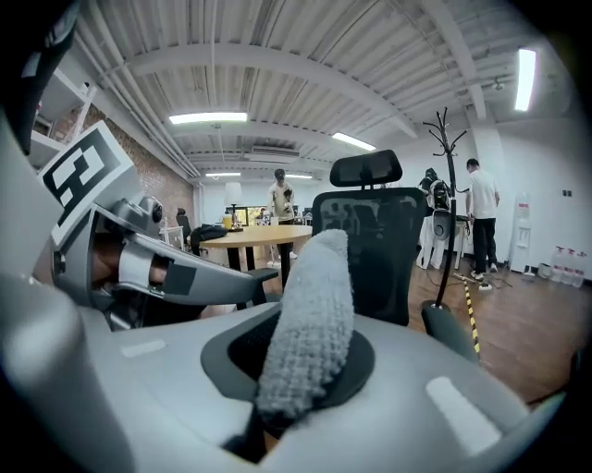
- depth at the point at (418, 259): 1.8 m.
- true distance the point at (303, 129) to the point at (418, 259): 3.5 m.
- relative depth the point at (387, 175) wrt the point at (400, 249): 0.1 m.
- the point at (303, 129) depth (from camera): 2.8 m.
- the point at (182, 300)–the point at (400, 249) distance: 0.6 m.
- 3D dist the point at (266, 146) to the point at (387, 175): 3.8 m.
